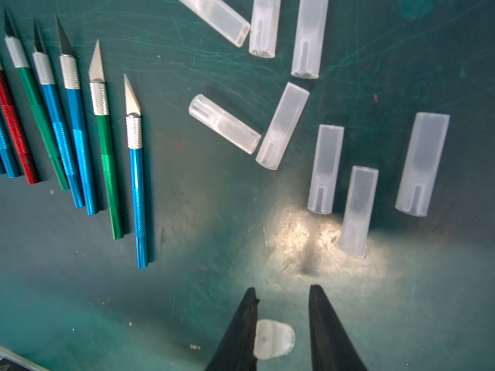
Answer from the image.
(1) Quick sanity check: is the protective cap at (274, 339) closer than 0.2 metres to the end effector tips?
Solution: Yes.
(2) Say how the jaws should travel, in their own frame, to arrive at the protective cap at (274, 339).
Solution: Left: 0.004 metres, down: 0.079 metres, forward: 0.030 metres.
